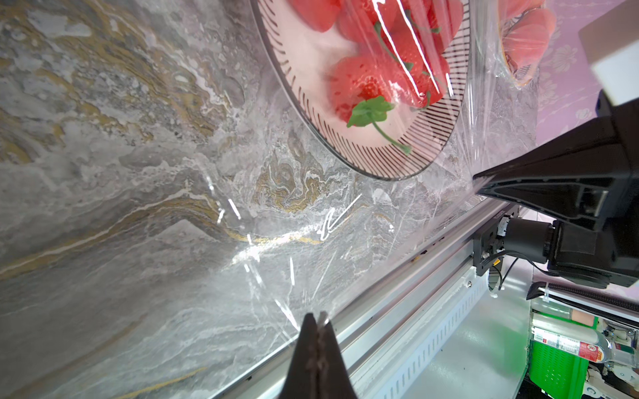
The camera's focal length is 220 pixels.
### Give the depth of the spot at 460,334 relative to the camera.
13.7 in.

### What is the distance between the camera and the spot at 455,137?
11.2 in.

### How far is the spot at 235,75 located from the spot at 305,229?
3.9 in.

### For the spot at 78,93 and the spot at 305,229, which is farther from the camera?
The spot at 305,229.

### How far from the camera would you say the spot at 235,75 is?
4.9 in.

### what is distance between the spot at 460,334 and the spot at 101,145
18.1 in.

